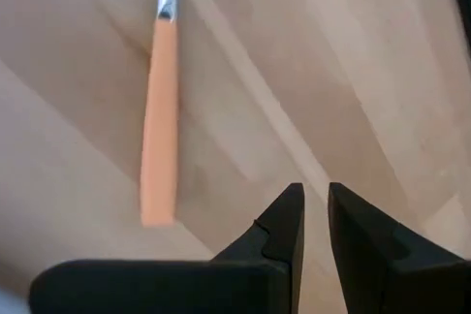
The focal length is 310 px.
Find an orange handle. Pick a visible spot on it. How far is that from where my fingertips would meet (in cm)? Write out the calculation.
Where the fingertips would meet: at (310, 197), depth ≈ 11.0 cm
Orange handle: at (158, 169), depth ≈ 18.1 cm
Ahead = object depth - fingertip depth = 18.1 - 11.0 = 7.1 cm
Right of the fingertips ≈ -8.1 cm
Down from the fingertips ≈ -0.4 cm
Distance = √(ahead² + right² + down²) = √(7.1² + (-8.1)² + (-0.4)²) = 10.8 cm
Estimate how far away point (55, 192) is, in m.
0.166
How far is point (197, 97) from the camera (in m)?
0.176
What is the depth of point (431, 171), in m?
0.273
